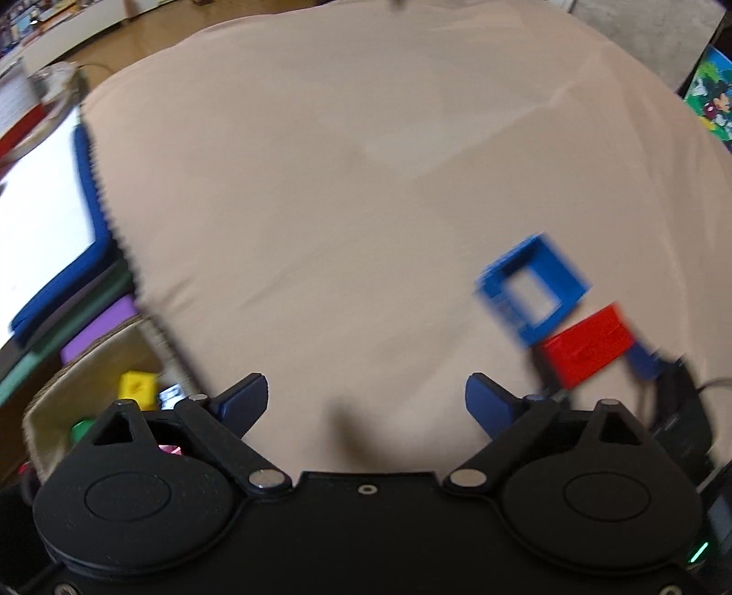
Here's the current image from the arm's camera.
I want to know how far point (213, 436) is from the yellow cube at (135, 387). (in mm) Roughly 304 mm in a straight line.
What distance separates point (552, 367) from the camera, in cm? About 19.4 cm.
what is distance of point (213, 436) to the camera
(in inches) I'd estimate 2.9 in.
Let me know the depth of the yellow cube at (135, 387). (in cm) I'd estimate 28.8 cm.
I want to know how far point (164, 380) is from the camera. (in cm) About 32.4 cm from the camera.
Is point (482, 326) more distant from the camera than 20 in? nope
